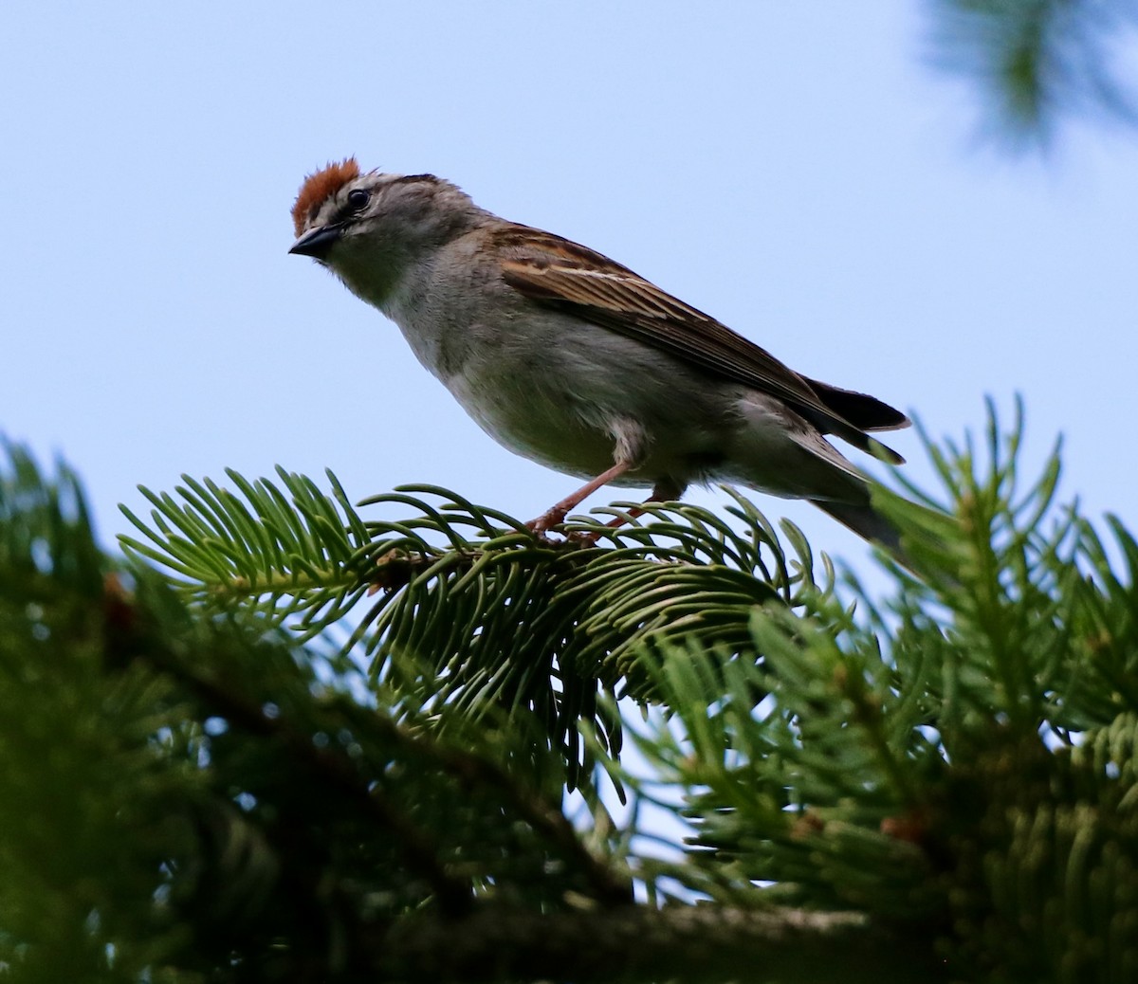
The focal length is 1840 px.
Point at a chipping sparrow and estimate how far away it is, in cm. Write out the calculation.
Position in the image: (585, 351)
Edges: (294, 209), (894, 533)
Size in the image = √((894 - 294)² + (533 - 209)²) = 682 px
Real size ≈ 10.3 cm
Depth = focal length × real size / size in the image = 1840 × 10.3 / 682 = 27.8 cm
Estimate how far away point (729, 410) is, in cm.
27.7
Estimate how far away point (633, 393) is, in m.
0.272
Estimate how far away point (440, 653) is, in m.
0.187
